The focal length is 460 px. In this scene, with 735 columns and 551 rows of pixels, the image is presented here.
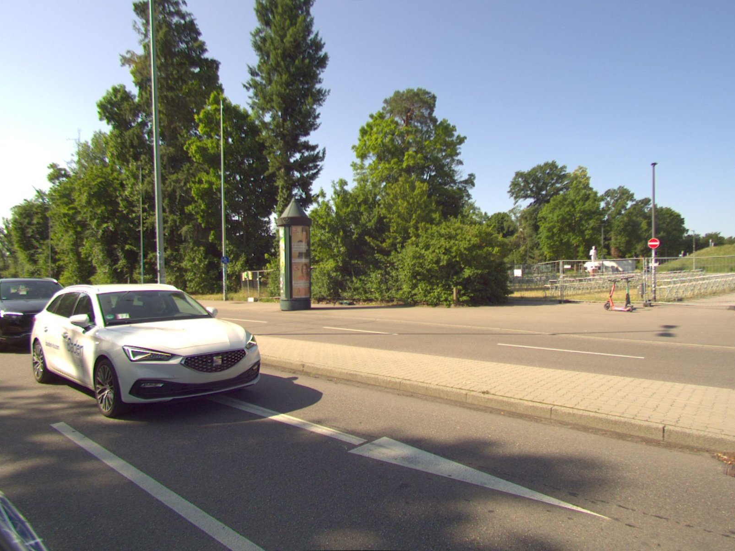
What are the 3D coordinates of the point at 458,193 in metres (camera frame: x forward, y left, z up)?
(47.14, -9.36, 8.11)

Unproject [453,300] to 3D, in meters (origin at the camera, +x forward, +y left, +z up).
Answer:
(21.40, -3.98, -1.13)

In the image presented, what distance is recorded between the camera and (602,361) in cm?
839

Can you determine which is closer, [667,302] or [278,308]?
[667,302]

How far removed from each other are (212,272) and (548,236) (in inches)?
2098

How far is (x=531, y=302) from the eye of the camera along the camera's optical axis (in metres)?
23.5

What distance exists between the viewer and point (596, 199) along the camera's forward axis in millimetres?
72217

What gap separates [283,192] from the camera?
1345 inches

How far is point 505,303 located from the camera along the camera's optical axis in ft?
74.1

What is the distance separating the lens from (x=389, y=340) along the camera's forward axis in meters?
11.6

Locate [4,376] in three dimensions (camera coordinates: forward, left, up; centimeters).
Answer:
(723, 580, -157)

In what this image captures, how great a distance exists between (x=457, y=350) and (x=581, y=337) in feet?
15.5

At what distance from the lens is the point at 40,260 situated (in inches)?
3023

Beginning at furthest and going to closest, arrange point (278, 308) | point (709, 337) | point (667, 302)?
point (278, 308)
point (667, 302)
point (709, 337)

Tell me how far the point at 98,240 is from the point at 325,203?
3387cm

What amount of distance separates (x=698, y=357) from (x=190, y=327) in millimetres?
9435

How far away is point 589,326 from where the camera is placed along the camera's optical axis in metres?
14.4

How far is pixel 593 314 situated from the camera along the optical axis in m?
17.1

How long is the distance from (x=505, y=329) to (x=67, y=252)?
66.0m

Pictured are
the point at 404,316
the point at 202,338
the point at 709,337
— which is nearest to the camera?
the point at 202,338

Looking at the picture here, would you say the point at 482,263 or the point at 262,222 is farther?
the point at 262,222

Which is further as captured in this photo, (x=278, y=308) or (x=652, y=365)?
(x=278, y=308)

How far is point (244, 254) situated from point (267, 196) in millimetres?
5067
